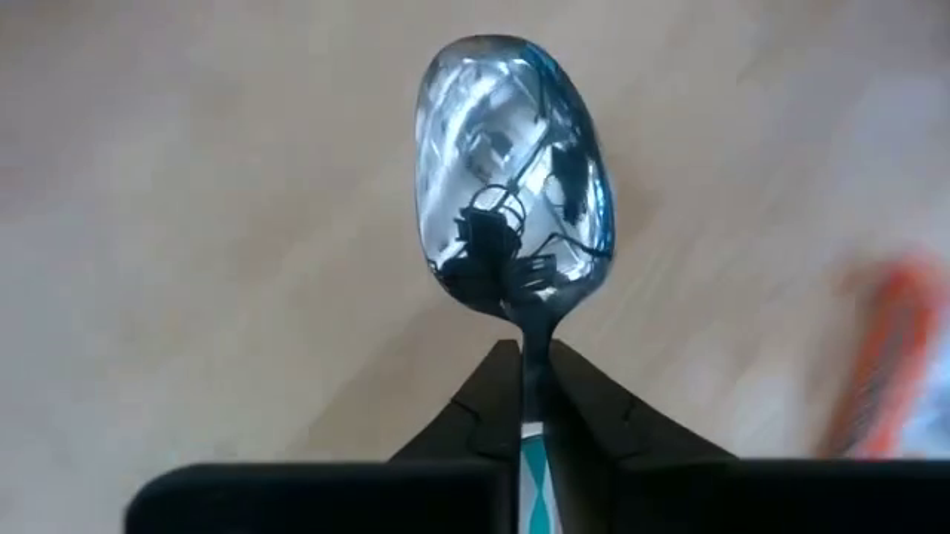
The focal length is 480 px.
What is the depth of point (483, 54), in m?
0.094
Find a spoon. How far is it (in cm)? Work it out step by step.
Location: (512, 187)
Endpoints: (427, 261), (611, 215)
Size in pixels = √((611 - 427)² + (261 - 215)²) = 190 px
True size ≈ 3.7 cm
Depth = focal length × true size / size in pixels = 480 × 3.7 / 190 = 9.3 cm
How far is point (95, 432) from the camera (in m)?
0.145
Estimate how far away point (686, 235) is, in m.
0.216
